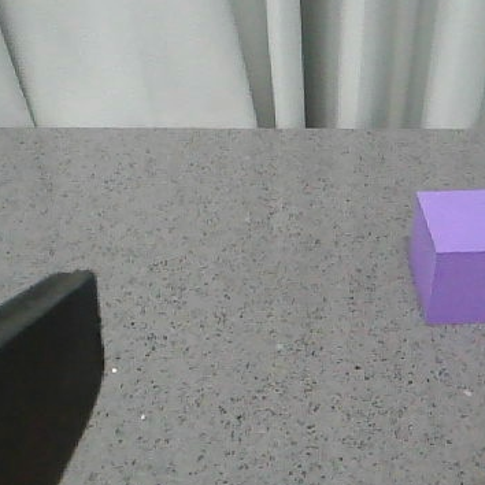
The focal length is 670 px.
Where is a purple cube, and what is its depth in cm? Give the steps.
Location: (471, 247)
Opposite edges: (471, 191), (475, 321)
Span in the image = √((475 − 471)² + (321 − 191)²) = 130 px
Physical span ≈ 8.2 cm
Distance = focal length × physical span ÷ span in the image = 670 × 8.2 ÷ 130 = 42.3 cm
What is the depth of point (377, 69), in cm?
62.4
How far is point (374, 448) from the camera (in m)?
0.349
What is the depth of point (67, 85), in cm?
59.0
